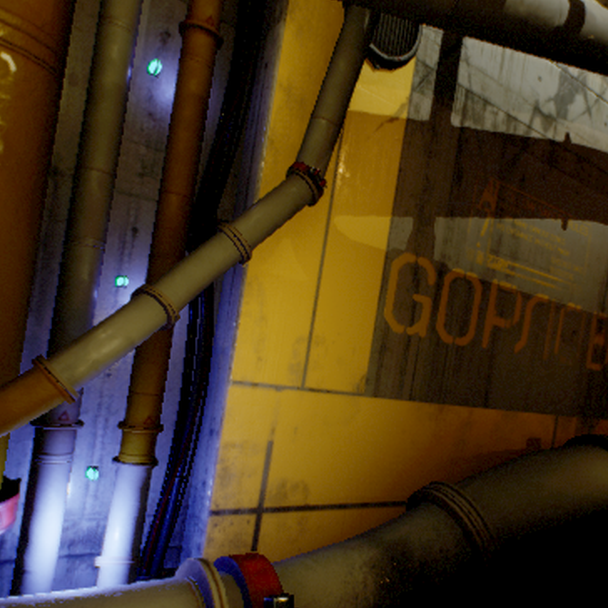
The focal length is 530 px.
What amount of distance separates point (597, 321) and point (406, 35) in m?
4.29

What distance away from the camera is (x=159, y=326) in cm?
366

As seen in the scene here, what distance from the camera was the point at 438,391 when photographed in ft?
17.7

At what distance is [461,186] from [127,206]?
3186 mm

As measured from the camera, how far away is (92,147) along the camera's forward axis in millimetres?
3986

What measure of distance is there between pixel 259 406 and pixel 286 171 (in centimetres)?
195

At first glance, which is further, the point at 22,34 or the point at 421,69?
the point at 421,69

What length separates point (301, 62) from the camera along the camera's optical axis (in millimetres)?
4656

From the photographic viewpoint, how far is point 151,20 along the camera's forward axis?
4571mm

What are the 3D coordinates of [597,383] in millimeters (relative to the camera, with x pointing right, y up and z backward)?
(4009, -1088, -6721)

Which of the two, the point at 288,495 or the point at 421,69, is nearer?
the point at 288,495

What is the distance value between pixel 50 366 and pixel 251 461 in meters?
1.84

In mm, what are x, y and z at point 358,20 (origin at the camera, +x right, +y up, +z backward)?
(466, 2181, -4405)

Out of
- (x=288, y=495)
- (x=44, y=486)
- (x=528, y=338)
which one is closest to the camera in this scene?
(x=44, y=486)

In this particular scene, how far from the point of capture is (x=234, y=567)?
340 centimetres

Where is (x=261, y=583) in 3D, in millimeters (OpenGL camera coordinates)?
(-253, -1757, -3243)

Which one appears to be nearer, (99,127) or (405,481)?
(99,127)

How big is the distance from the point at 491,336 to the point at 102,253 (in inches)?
156

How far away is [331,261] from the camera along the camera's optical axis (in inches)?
189

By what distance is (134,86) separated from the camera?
14.8 ft

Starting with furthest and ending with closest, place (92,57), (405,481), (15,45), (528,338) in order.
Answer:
(528,338) → (405,481) → (92,57) → (15,45)

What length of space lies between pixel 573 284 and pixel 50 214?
5666mm

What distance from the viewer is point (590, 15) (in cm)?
454
